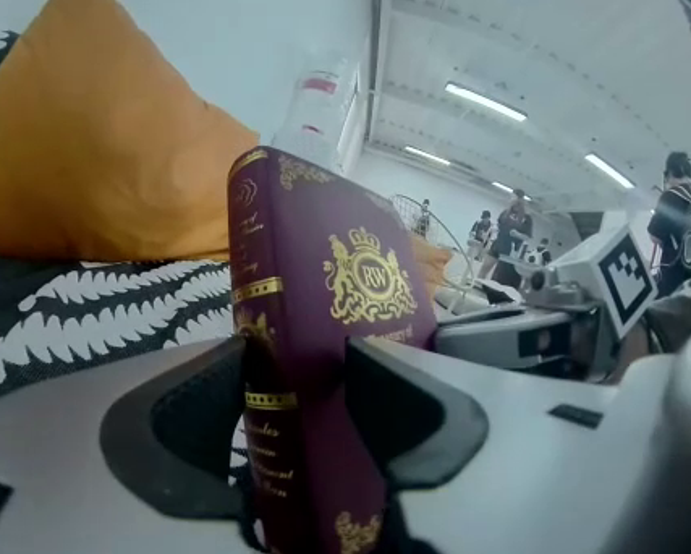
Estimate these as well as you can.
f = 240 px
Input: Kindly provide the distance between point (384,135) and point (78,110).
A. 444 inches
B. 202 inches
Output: B
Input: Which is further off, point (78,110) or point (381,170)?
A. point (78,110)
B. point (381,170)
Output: B
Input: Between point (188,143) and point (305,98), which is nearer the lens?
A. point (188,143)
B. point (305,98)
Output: A
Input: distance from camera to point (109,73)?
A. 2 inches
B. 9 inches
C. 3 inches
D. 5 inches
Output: D
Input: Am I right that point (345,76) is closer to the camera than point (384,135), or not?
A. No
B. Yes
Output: B
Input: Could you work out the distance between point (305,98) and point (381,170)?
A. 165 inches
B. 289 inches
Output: A
